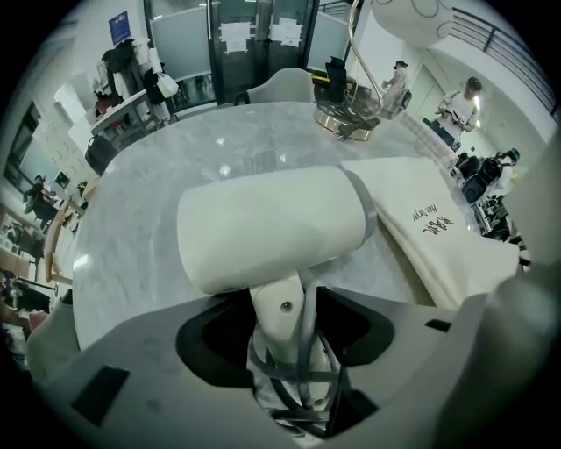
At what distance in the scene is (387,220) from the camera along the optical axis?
0.15 metres

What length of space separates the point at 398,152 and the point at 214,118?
46.2 cm

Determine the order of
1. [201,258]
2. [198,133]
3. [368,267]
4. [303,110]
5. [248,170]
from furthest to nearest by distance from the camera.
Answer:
1. [303,110]
2. [198,133]
3. [248,170]
4. [368,267]
5. [201,258]

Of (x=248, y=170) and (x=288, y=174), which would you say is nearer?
(x=288, y=174)

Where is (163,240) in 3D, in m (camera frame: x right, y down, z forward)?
(-0.131, 0.018, 0.114)

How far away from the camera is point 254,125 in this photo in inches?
8.62

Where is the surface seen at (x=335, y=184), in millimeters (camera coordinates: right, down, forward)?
(30, -24, 74)

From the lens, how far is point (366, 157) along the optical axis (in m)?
0.21

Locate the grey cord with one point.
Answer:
[302, 372]

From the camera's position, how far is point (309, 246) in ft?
0.21

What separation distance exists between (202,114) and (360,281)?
0.45 meters

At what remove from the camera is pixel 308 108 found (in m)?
0.29

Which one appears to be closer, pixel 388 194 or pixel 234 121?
pixel 388 194

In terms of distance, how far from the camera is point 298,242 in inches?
2.49

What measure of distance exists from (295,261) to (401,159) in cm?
35.3

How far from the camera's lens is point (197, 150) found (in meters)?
0.18

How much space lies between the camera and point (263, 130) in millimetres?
214

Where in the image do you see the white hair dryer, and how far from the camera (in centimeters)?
(271, 228), 6.0 centimeters

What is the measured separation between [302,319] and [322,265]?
2.32 inches
